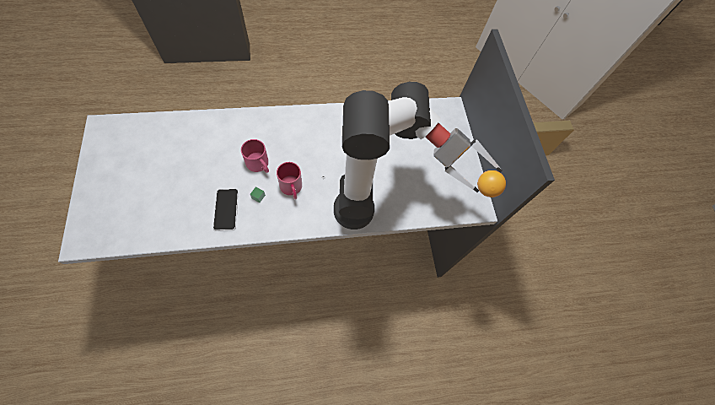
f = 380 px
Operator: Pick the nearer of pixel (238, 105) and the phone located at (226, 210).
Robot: the phone located at (226, 210)
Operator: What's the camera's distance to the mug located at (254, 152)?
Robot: approximately 1.29 metres
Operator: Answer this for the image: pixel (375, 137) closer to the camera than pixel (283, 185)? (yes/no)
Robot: yes
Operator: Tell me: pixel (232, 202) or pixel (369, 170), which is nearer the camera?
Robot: pixel (369, 170)
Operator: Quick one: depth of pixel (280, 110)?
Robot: approximately 1.37 metres
